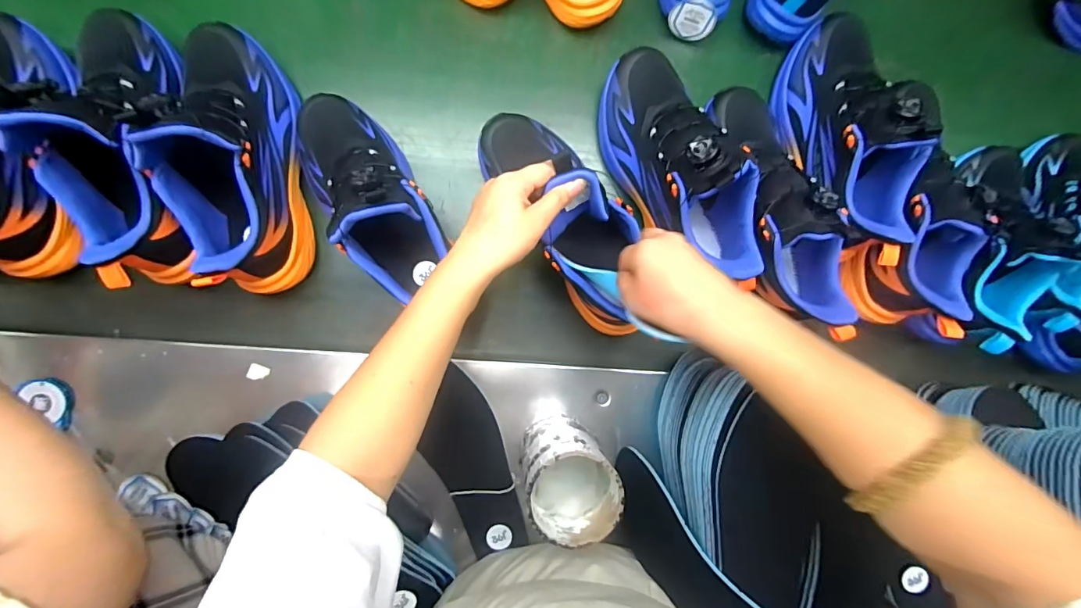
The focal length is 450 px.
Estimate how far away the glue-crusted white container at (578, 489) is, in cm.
43.7
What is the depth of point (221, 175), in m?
0.366
